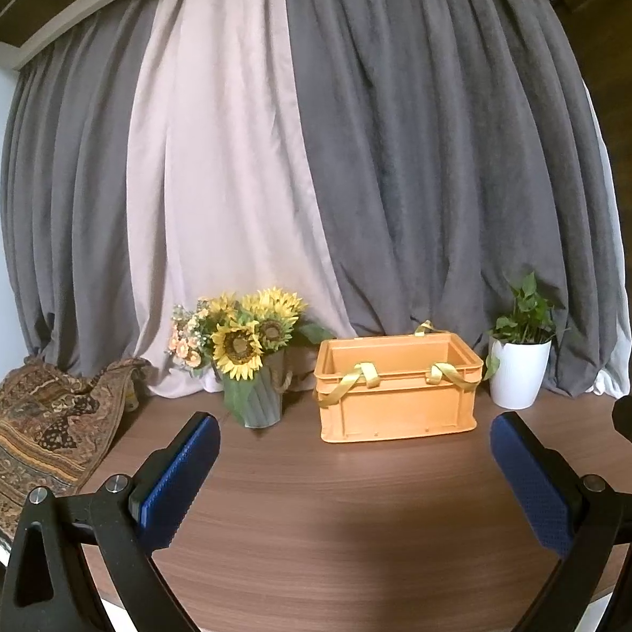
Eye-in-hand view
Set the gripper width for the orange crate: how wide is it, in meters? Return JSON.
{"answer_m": 0.286}

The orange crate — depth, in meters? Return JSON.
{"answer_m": 0.547}

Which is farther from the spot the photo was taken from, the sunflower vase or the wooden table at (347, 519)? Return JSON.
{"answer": "sunflower vase"}

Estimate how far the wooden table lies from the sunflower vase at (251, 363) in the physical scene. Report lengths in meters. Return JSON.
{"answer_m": 0.284}

